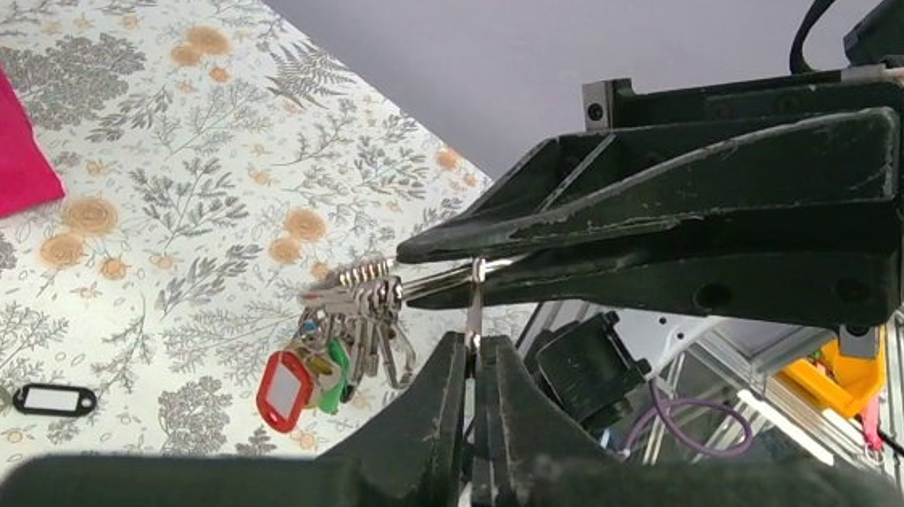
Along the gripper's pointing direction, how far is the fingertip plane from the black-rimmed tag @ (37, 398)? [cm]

About 12.5 centimetres.

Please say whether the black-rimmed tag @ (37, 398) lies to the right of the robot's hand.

Nope.

